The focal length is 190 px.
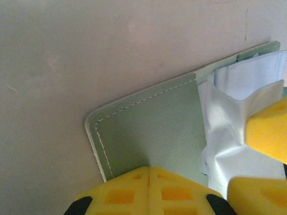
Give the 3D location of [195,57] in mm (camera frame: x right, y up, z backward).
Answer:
(28, 27, -98)

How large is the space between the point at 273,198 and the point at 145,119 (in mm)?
53

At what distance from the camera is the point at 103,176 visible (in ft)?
0.27

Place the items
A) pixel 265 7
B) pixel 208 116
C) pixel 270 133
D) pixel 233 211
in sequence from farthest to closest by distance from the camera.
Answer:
pixel 265 7 > pixel 208 116 > pixel 270 133 > pixel 233 211

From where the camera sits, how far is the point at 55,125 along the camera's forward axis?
64mm

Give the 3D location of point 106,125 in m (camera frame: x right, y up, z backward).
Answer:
(-0.015, -0.007, -0.075)

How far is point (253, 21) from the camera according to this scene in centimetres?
12.3

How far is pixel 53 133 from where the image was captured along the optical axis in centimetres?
6.5

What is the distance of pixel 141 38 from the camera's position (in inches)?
2.97

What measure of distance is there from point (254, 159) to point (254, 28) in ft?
0.30

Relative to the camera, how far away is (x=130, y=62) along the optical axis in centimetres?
7.5

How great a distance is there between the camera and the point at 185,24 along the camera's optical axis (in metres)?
0.09

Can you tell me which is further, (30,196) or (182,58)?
(182,58)

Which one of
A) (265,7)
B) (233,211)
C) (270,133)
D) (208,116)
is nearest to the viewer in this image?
(233,211)

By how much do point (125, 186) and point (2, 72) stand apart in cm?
5.5

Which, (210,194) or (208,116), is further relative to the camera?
(208,116)

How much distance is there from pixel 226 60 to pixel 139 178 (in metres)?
0.09

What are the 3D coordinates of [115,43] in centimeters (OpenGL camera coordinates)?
(-1.1, 2.4, -6.9)

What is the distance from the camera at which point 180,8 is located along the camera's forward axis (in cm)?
8.3

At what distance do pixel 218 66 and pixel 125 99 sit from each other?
0.06m

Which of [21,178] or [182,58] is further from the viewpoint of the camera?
[182,58]

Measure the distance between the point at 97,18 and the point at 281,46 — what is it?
17.4cm

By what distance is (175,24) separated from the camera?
0.08 metres
